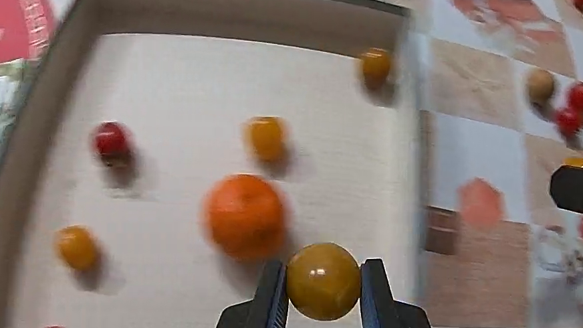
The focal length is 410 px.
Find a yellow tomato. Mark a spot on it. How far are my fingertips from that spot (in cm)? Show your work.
Where the fingertips would meet: pixel (323, 273), depth ≈ 13.1 cm
Yellow tomato: pixel (322, 281), depth ≈ 11.0 cm
Forward = object depth - fingertip depth = 11.0 - 13.1 = -2.1 cm
Right of the fingertips ≈ 0.0 cm
Down from the fingertips ≈ -0.3 cm
Straight-line distance = √(forward² + right² + down²) = √((-2.1)² + 0.0² + (-0.3)²) = 2.1 cm
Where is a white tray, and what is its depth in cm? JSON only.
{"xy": [160, 84], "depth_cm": 22.4}
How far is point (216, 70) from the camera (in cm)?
23.3
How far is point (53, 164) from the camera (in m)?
0.194
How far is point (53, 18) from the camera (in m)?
0.464
